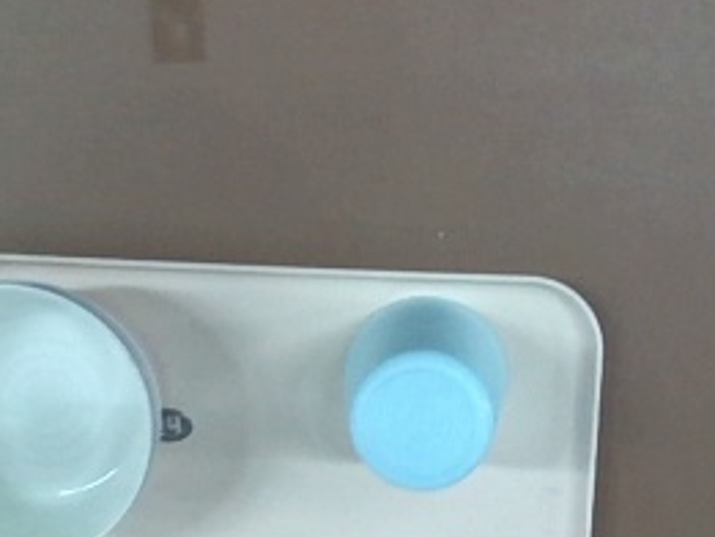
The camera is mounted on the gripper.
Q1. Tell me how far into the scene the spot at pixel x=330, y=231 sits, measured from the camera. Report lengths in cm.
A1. It's roughly 48.7 cm from the lens.

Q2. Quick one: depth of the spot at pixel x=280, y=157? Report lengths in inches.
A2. Around 19.1 in.

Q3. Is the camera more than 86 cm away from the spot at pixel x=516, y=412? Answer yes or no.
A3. No

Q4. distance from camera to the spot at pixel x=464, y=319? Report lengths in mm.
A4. Approximately 467 mm.

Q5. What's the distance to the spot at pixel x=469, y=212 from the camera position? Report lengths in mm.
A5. I'd estimate 482 mm.

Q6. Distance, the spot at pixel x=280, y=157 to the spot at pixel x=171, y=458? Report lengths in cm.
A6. It comes to 15.0 cm.

